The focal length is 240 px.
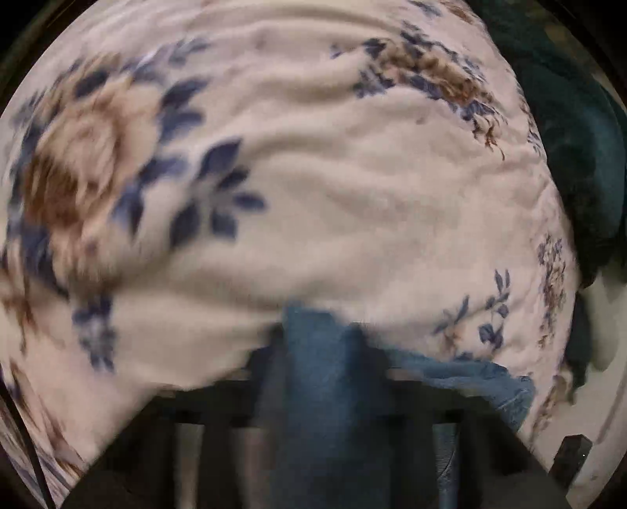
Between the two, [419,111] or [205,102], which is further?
[419,111]

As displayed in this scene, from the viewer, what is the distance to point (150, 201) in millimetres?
104

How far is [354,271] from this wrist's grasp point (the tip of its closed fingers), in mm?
40

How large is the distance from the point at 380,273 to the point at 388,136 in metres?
0.104

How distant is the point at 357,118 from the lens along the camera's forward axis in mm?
151

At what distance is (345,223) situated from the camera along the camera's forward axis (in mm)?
143

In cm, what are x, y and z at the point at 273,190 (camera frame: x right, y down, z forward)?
(-2.4, -4.3, 13.2)

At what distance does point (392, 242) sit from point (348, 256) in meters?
0.034

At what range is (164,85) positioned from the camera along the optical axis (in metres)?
0.103

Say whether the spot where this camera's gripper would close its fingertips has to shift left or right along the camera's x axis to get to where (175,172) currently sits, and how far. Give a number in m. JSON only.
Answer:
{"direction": "left", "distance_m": 0.077}

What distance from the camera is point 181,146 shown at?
111 mm

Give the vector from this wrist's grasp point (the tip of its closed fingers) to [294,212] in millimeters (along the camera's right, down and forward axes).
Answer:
(-12, -65, 4)

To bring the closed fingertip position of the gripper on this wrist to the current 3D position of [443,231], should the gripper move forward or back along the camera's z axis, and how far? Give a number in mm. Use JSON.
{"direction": "forward", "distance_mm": 37}

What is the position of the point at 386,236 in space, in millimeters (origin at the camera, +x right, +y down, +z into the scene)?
(46, -19, 151)

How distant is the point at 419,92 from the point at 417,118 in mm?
38

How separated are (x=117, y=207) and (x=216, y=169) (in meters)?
0.062

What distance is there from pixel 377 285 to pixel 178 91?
0.187 metres

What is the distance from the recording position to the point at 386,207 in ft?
0.498

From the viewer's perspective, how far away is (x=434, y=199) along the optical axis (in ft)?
0.544

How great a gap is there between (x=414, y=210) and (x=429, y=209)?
17 millimetres

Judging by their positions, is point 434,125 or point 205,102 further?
point 434,125

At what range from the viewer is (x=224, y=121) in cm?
12.0

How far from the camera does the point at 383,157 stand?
0.154 metres

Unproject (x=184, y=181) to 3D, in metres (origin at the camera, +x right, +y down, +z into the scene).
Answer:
(-0.072, -0.046, 0.112)

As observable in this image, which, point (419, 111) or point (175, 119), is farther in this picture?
point (419, 111)
